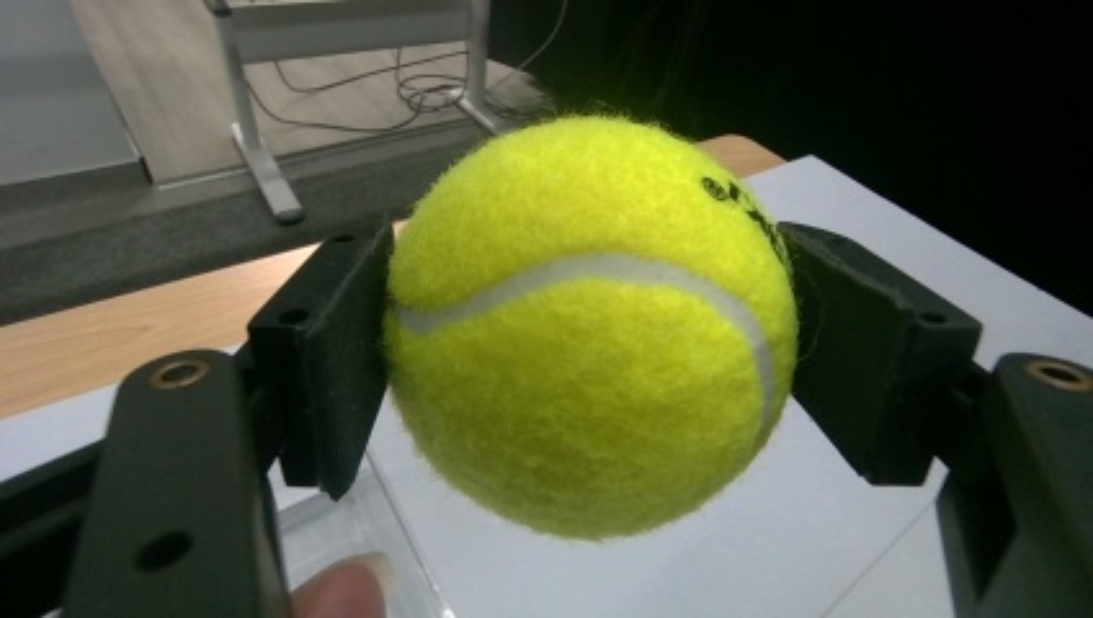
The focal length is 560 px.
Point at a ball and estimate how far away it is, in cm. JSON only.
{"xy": [594, 320], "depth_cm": 7.4}
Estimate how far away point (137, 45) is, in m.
2.120
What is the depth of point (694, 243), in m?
0.077
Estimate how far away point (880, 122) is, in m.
1.159
